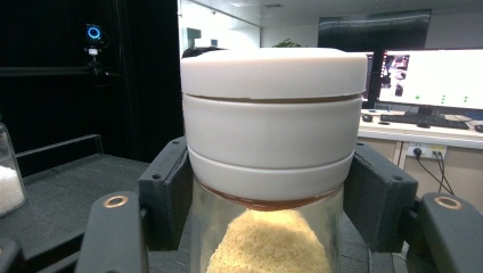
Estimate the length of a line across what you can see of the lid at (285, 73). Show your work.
Real size ≈ 4.9 cm
Edges: (181, 73), (365, 73)
Size in pixels = 365 − 181 = 184 px
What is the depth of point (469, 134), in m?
1.19
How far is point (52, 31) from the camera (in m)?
1.06
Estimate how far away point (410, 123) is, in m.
1.38
